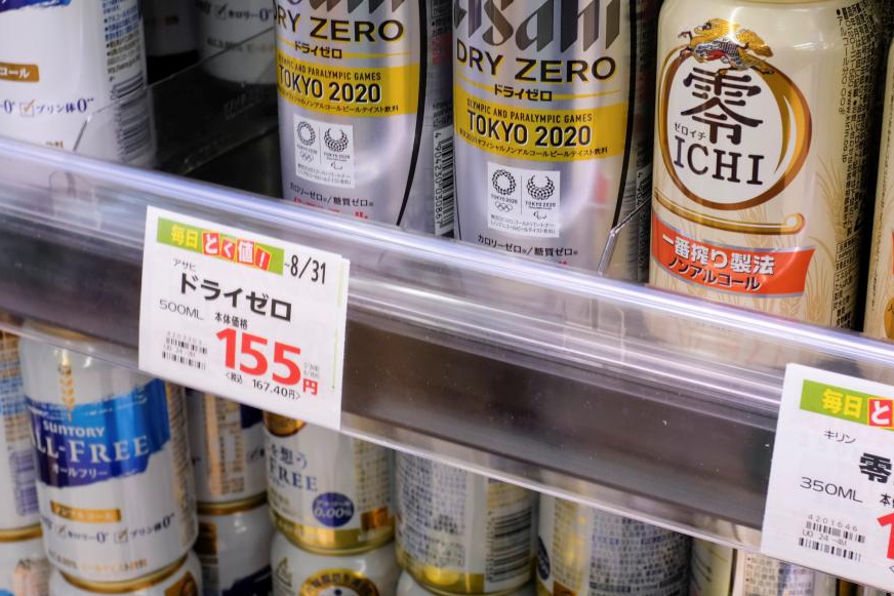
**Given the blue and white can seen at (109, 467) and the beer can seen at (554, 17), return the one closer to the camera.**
the beer can

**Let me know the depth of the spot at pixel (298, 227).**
66 cm

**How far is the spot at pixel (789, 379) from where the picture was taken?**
59 cm

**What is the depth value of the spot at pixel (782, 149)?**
62 cm

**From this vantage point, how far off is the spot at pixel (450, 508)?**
85 cm

